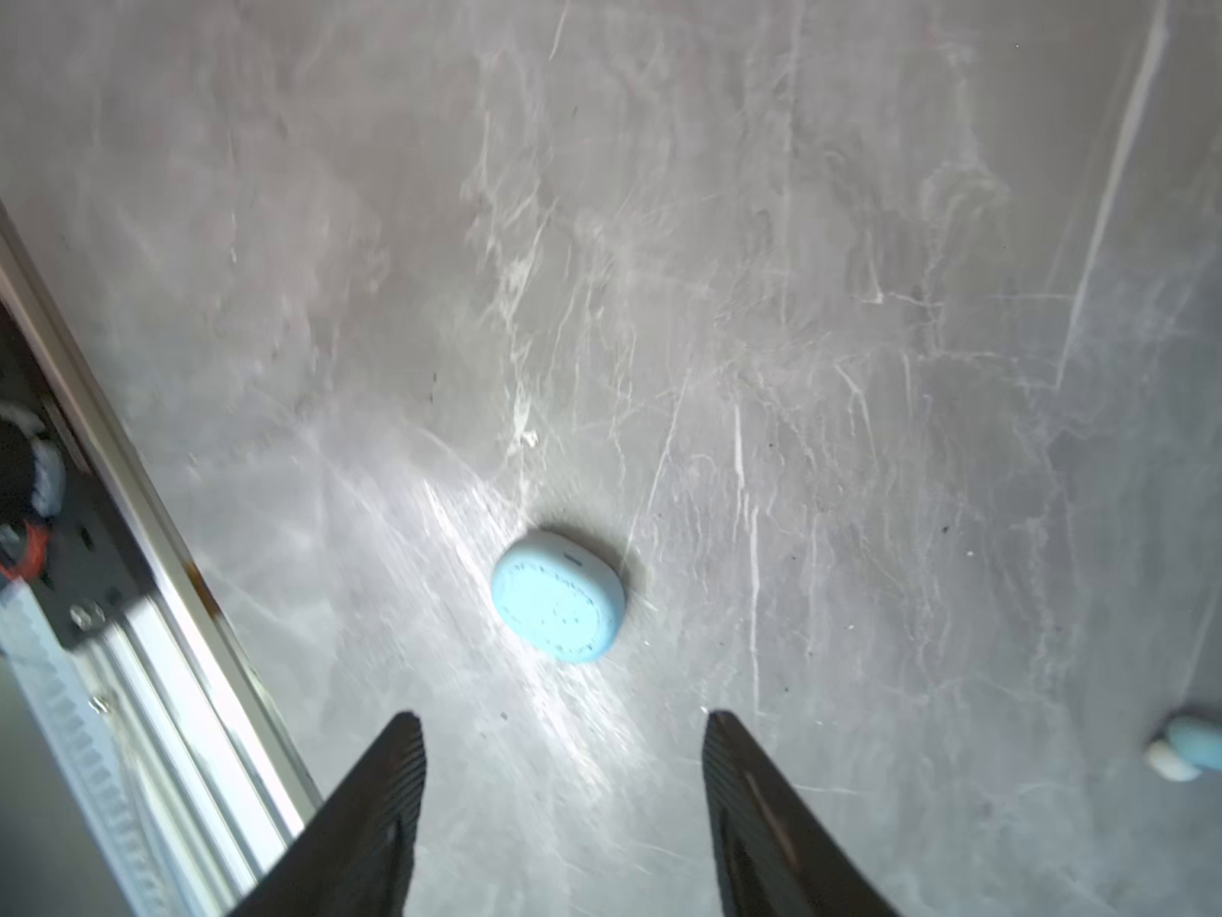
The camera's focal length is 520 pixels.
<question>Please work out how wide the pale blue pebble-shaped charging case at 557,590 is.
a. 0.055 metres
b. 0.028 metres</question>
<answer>a</answer>
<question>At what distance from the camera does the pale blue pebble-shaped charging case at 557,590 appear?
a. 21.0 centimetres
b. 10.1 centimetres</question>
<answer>a</answer>
